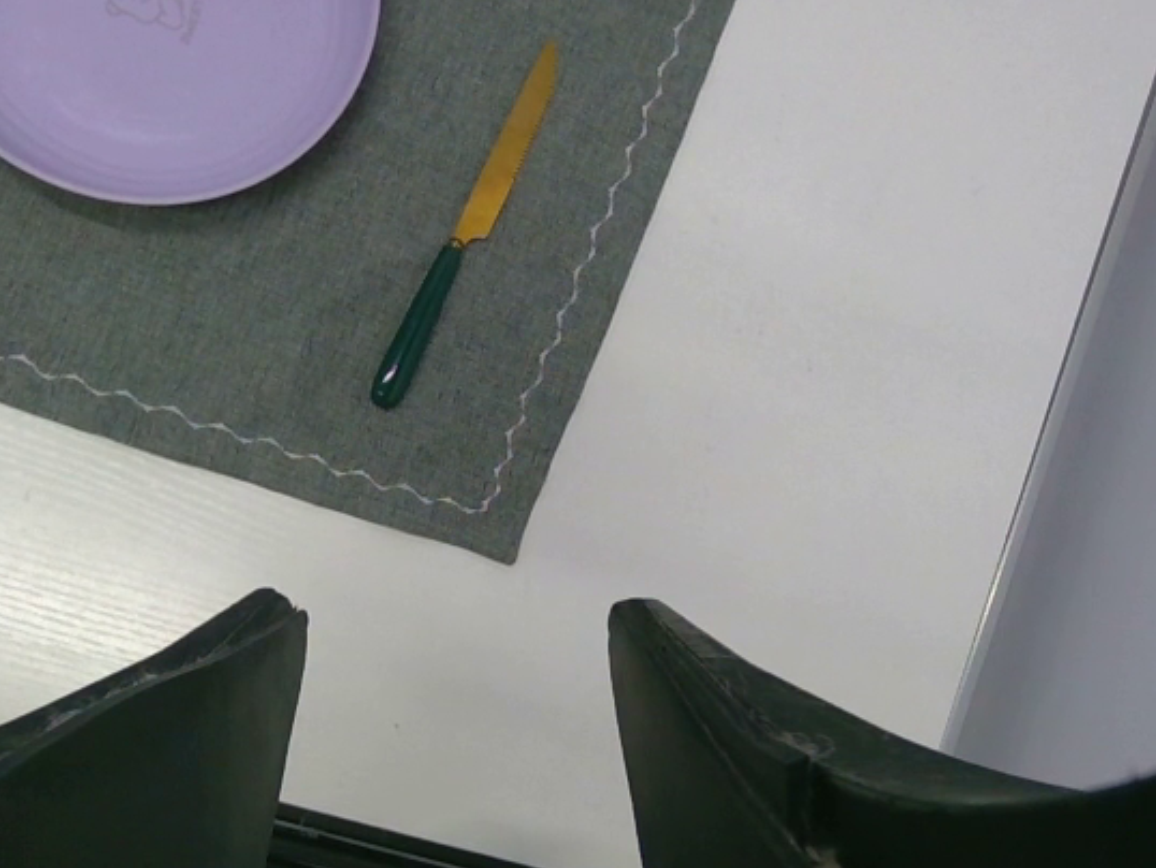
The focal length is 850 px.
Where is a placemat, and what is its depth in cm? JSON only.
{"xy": [211, 336], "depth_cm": 38.3}
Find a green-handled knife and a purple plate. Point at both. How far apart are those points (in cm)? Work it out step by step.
Green-handled knife: at (508, 153), depth ~ 40.3 cm
Purple plate: at (145, 99), depth ~ 36.8 cm
Offset in the image plane ~ 16.2 cm
Depth offset = 40.3 - 36.8 = 3.5 cm
Total distance = sqrt(offset in the image plane**2 + depth offset**2) = sqrt(16.2**2 + 3.5**2) = 16.6 cm
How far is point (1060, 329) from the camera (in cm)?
47.3
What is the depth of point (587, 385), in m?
0.418
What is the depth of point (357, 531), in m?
0.399
